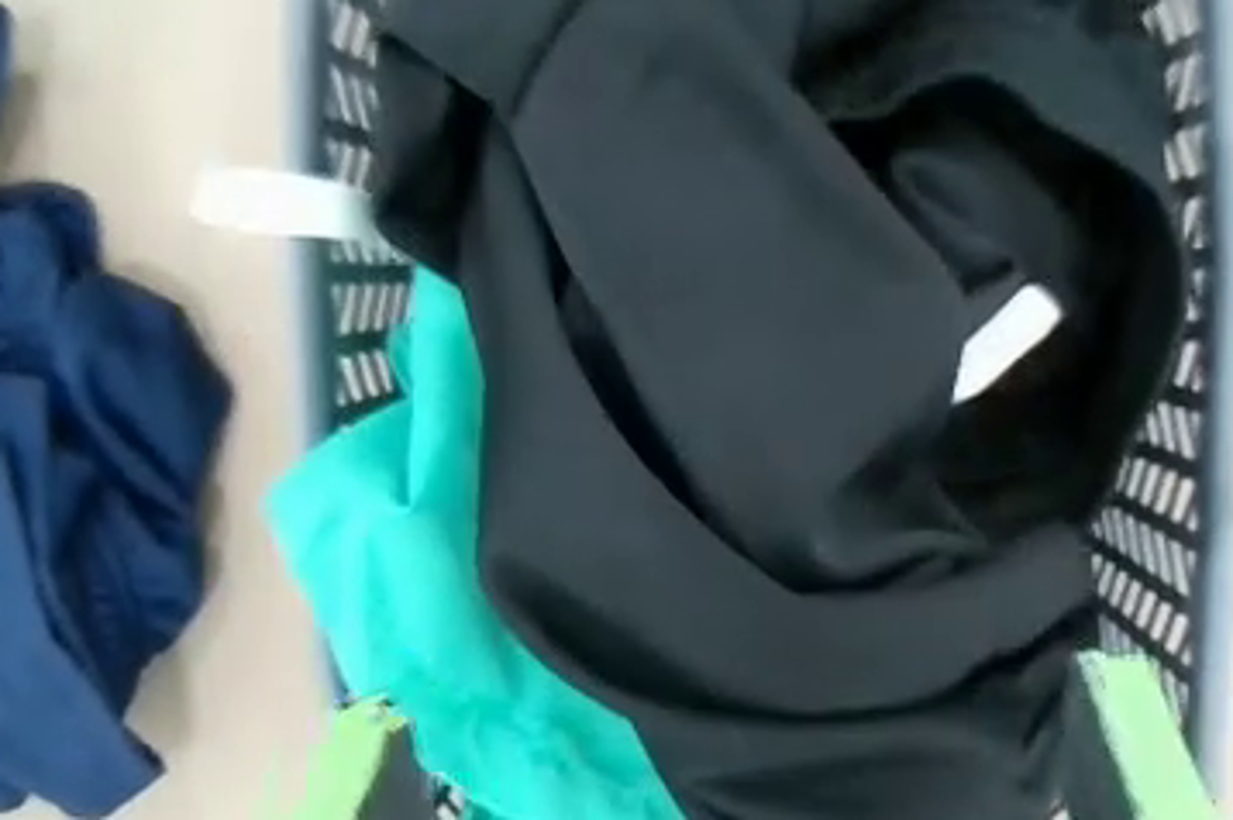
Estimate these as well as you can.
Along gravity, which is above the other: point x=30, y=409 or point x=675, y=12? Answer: Point x=675, y=12
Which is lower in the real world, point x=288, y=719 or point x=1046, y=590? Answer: Point x=288, y=719
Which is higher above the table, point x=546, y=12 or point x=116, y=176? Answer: Point x=546, y=12
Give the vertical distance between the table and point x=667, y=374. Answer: 7.6 inches
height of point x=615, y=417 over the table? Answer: 7.4 inches
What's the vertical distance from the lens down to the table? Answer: 15.9 inches
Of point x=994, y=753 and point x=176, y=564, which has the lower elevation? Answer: Point x=176, y=564
